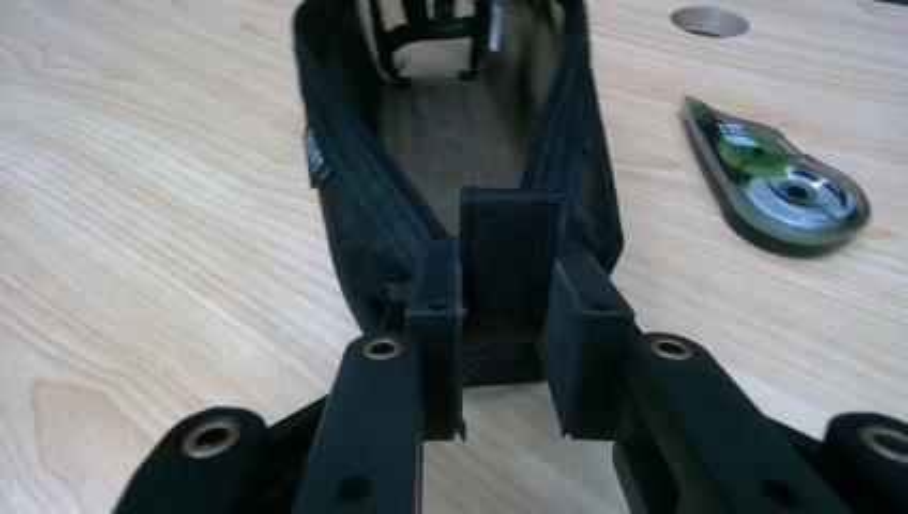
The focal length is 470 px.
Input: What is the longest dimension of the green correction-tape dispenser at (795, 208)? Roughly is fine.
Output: 8 cm
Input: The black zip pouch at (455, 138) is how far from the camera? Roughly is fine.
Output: 24 cm
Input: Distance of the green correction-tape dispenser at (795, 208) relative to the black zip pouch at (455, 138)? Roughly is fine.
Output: 15 cm
